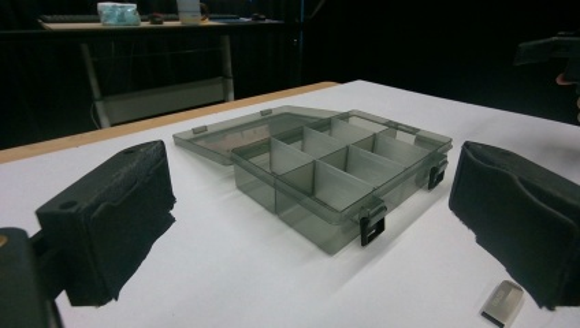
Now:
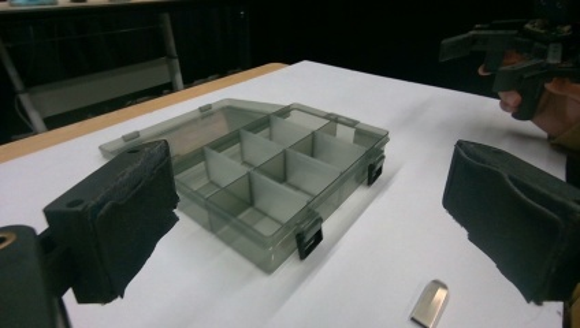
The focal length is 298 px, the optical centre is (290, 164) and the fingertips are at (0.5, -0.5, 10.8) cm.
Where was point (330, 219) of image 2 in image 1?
[391, 214]
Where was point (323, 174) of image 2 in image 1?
[386, 169]
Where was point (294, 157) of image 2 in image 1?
[357, 153]
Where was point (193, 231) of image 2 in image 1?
[256, 212]
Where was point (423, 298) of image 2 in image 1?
[495, 296]
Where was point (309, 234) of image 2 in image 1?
[374, 219]
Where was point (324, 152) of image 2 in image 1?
[385, 152]
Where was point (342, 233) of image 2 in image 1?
[404, 228]
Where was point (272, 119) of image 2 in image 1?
[334, 121]
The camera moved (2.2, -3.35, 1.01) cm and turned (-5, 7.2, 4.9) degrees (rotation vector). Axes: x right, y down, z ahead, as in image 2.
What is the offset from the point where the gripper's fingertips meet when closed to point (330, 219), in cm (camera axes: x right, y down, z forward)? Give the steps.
Same point in image 1: (391, 214)
Lens distortion: small
Corrected for the turn = (391, 214) rotated by (5, -7.2, -4.9) degrees = (353, 180)
Disparity in y = 180 - 219 = -39 px
Pixels from centre = 180 - 164 = 16 px
Depth = (focal length * move down - pixels from centre * move ahead) / disparity = (298 * (-3.35) - 16 * 1.01) / (-39) = (-998.3 - 16.16) / (-39) = -1014.46 / (-39) = 26.0 cm
Right of the camera = (x - centre x) * depth / focal length = (330 - 290) * 26.0 / 298 = 3.5 cm
Down from the camera = (y - centre y) * depth / focal length = (219 - 164) * 26.0 / 298 = 4.8 cm
From the fingertips = (right, down, depth) - fingertips = (3.5, 4.8, 26.0) - (0.5, -0.5, 10.8) = (3.0, 5.3, 15.2) cm
Would closing now pinch that exact spot? no
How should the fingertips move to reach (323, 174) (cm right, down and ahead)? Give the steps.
Same point in image 1: (386, 169)
Lens distortion: small
Corrected for the turn = (386, 169) rotated by (5, -7.2, -4.9) degrees = (345, 137)
Disparity in y = 137 - 174 = -37 px
Pixels from centre = 137 - 164 = -27 px
Depth = (focal length * move down - pixels from centre * move ahead) / disparity = (298 * (-3.35) - (-27) * 1.01) / (-37) = (-998.3 - (-27.27)) / (-37) = -971.03 / (-37) = 26.2 cm
Right of the camera = (x - centre x) * depth / focal length = (323 - 290) * 26.2 / 298 = 2.9 cm
Down from the camera = (y - centre y) * depth / focal length = (174 - 164) * 26.2 / 298 = 0.9 cm
From the fingertips = (right, down, depth) - fingertips = (2.9, 0.9, 26.2) - (0.5, -0.5, 10.8) = (2.4, 1.4, 15.4) cm
Would closing now pinch that exact spot? no
